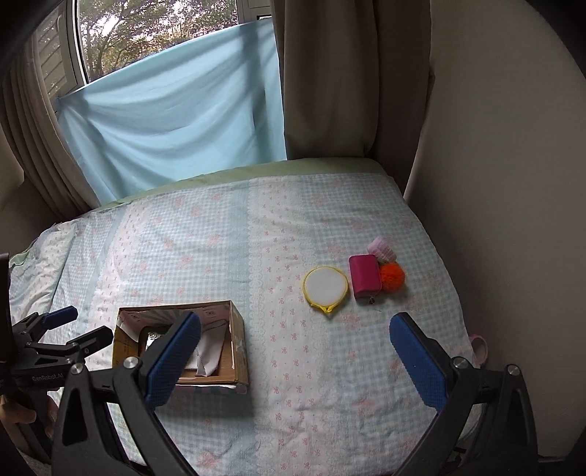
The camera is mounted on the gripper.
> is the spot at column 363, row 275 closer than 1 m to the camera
Yes
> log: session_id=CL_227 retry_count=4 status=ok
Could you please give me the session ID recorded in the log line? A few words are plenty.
CL_227
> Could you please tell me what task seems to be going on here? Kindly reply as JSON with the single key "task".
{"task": "picking up or sorting small items on a bed, possibly into an open box"}
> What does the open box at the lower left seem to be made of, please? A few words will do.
Brown cardboard
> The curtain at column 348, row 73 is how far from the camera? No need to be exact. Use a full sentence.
The camera's distance to the curtain at column 348, row 73 comes out to 0.57 m.
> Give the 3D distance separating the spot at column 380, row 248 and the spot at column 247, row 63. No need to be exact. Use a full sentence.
The 3D distance between the spot at column 380, row 248 and the spot at column 247, row 63 comes to 0.90 m.
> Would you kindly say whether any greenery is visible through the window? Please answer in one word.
Yes
